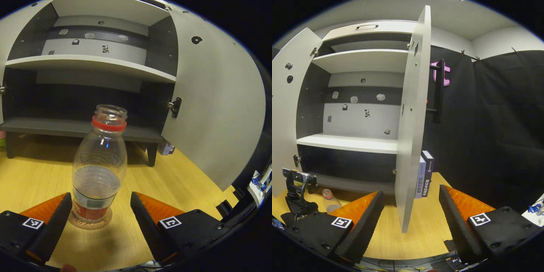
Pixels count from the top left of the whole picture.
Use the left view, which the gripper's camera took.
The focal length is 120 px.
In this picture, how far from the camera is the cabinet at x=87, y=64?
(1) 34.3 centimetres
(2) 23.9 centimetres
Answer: 2
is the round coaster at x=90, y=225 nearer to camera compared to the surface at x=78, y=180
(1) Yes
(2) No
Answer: 2
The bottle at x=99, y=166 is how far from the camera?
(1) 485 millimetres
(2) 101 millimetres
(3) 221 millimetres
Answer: 2
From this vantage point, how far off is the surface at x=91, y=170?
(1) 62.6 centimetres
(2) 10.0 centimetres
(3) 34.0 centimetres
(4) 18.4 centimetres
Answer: 2
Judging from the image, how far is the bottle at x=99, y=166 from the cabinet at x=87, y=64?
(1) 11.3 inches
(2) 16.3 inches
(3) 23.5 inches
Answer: 1
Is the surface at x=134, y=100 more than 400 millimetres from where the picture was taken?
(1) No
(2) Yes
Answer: 2
